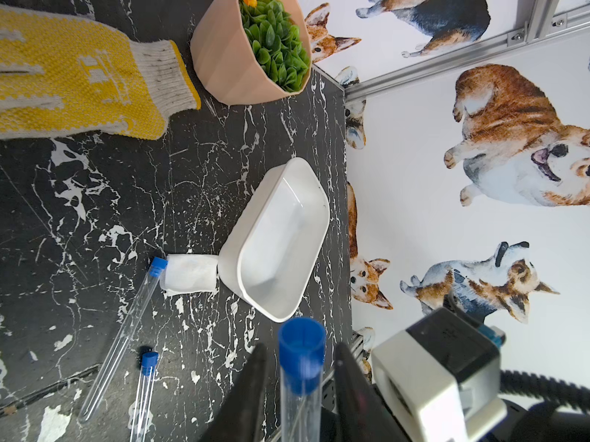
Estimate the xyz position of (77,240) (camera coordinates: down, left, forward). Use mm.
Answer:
(18, 214, 252)

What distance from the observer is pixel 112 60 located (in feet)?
0.868

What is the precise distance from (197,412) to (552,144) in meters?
0.844

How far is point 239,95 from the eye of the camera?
0.336m

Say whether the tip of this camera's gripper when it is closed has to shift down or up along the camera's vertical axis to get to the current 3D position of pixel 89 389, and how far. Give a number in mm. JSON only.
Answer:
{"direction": "down", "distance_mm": 112}

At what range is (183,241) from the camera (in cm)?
33.7

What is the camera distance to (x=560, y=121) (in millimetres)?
522

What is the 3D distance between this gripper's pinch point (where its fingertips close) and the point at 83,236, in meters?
0.270

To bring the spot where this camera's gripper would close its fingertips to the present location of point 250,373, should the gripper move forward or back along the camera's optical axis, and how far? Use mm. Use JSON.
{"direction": "back", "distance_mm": 17}

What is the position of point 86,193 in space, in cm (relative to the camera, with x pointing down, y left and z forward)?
(-2.7, 21.1, 25.6)

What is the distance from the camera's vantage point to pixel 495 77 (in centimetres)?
57.6

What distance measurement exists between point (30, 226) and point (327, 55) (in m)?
0.614

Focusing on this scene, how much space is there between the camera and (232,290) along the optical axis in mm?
371

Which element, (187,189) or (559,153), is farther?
(559,153)

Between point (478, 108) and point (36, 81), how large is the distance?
799mm

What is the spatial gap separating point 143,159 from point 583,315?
0.883m

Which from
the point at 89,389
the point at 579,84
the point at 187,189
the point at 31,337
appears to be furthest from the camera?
the point at 579,84

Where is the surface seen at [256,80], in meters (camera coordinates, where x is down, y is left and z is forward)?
(-0.156, 0.046, 0.291)

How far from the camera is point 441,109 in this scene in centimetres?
64.7

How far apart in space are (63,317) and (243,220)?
0.217 meters

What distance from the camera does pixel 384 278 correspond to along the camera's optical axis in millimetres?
763

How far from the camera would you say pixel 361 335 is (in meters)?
0.818

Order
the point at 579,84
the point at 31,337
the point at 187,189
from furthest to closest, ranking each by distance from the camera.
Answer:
1. the point at 579,84
2. the point at 187,189
3. the point at 31,337

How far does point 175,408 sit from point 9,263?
24.2 cm

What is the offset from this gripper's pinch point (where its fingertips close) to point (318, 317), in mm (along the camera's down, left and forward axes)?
(169, -53, 502)

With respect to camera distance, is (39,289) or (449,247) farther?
(449,247)

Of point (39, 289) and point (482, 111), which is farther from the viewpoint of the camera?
point (482, 111)
